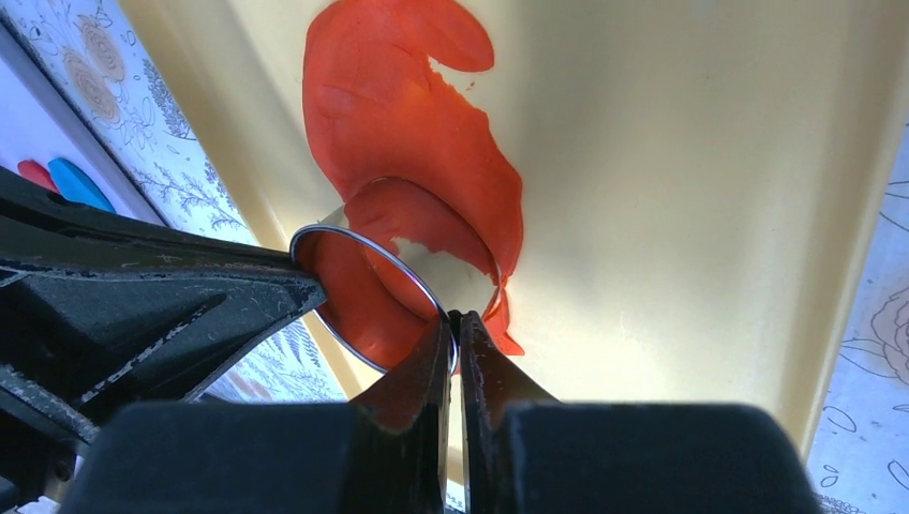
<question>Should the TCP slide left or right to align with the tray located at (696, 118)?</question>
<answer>Right</answer>
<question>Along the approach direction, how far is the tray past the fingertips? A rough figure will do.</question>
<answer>About 9 millimeters</answer>
